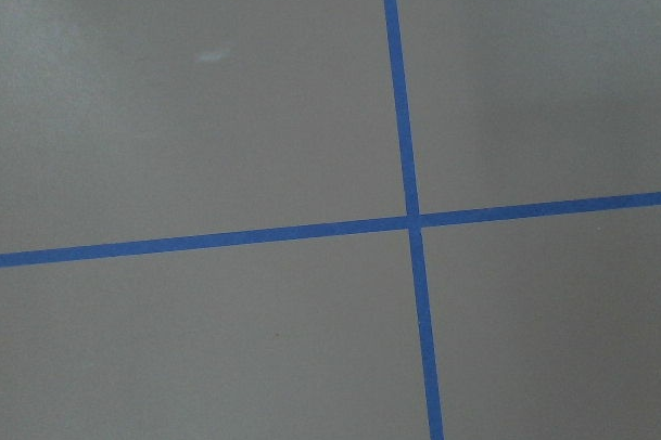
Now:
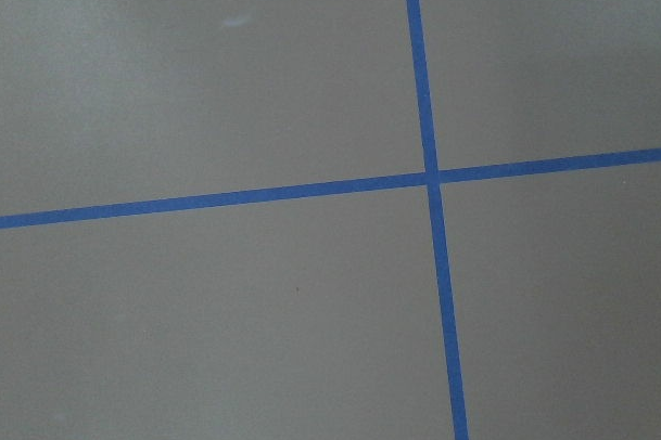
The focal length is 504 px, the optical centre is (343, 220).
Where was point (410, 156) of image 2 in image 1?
[392, 200]
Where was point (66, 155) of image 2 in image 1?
[28, 193]
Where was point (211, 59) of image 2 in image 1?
[186, 95]
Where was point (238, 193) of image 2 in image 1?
[215, 235]
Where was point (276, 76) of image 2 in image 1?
[255, 115]
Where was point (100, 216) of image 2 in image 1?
[66, 258]
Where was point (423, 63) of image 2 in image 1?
[405, 106]
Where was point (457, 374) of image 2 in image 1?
[437, 418]
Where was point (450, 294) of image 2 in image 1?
[431, 338]
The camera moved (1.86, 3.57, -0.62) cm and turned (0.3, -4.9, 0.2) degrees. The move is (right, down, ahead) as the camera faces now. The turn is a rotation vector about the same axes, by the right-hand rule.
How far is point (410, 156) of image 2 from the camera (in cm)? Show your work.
Match in image 1: (392, 200)
Lens distortion: small
With the camera's turn undone = (392, 200) rotated by (-0.3, 4.9, -0.2) degrees = (436, 202)
Parallax in y = 202 - 156 = 46 px
Pixels from centre = 202 - 220 = -18 px
Depth = (focal length * move down - pixels from centre * move ahead) / parallax = (504 * 3.57 - (-18) * (-0.62)) / 46 = (1799.28 - 11.16) / 46 = 1788.12 / 46 = 38.9 cm
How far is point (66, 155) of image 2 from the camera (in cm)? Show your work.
Match in image 1: (28, 193)
Lens distortion: small
With the camera's turn undone = (28, 193) rotated by (-0.3, 4.9, -0.2) degrees = (85, 198)
Parallax in y = 198 - 155 = 43 px
Pixels from centre = 198 - 220 = -22 px
Depth = (focal length * move down - pixels from centre * move ahead) / parallax = (504 * 3.57 - (-22) * (-0.62)) / 43 = (1799.28 - 13.64) / 43 = 1785.64 / 43 = 41.5 cm
